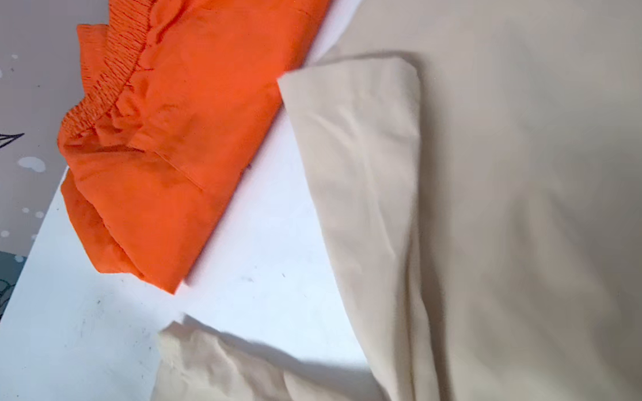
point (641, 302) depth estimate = 0.14 metres.
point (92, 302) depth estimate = 0.39 metres.
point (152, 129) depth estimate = 0.38 metres.
